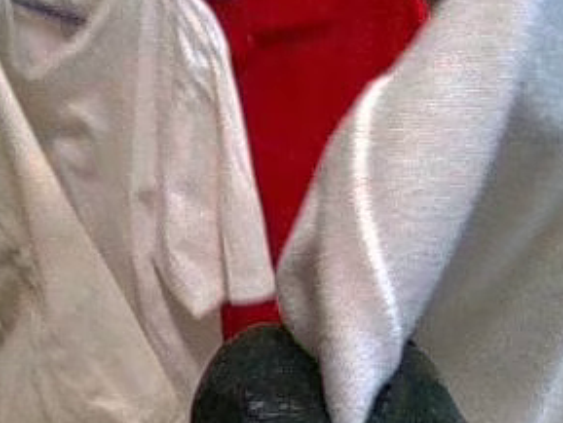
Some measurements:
1. Between point (x=343, y=336) and point (x=117, y=381), what's closest to the camera?
point (x=343, y=336)
2. Quick one: depth of point (x=49, y=365), in millimetres?
around 545 mm
3. Tell me which of point (x=519, y=18) and point (x=123, y=156) is more distant from the lens.
point (x=123, y=156)
4. Point (x=75, y=264) — depth, in millimetres?
around 530 mm
5. Give me the depth of point (x=439, y=153). (in millimetres)
around 73 mm
6. Distance of point (x=75, y=264) relative to point (x=123, y=156), in millimetres?
around 126 mm
